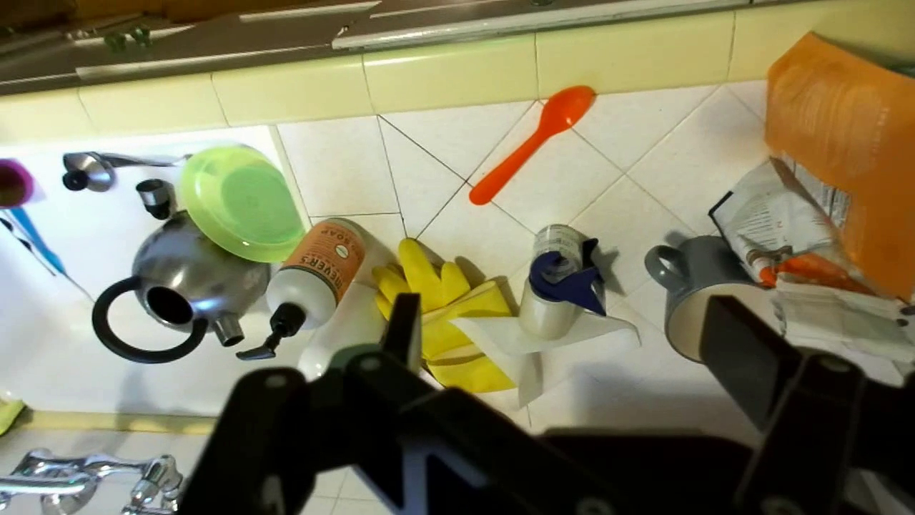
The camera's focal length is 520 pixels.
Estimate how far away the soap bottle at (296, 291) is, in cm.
49.0
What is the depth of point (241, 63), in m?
0.501
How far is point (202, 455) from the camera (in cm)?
8.7
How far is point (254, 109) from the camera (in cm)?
50.9
